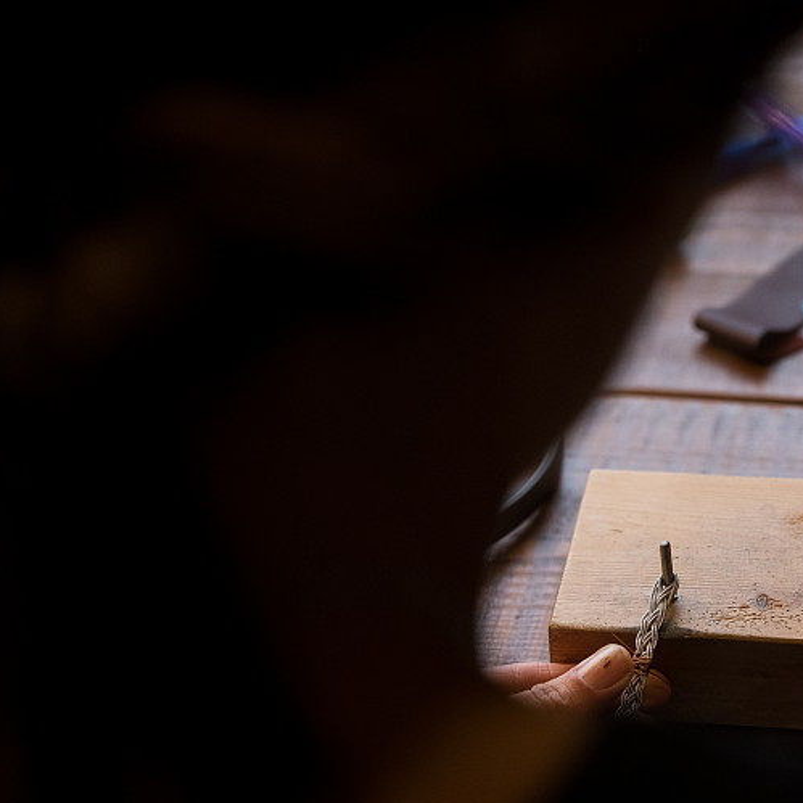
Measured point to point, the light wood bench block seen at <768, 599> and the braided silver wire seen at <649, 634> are 5.0 centimeters apart.
